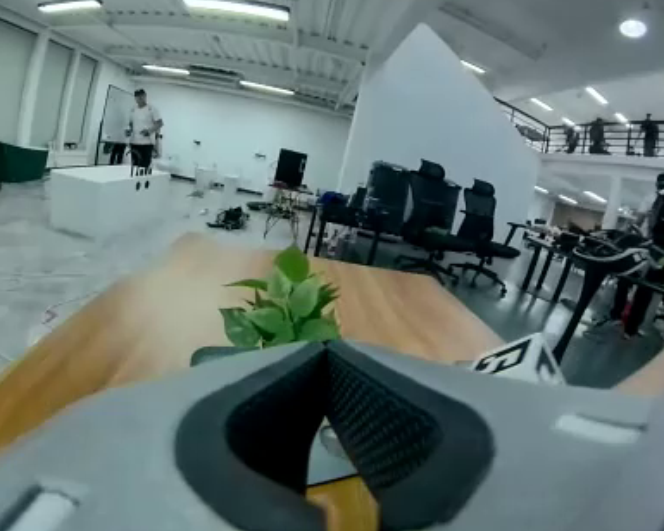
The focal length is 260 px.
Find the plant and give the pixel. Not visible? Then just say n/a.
(281, 309)
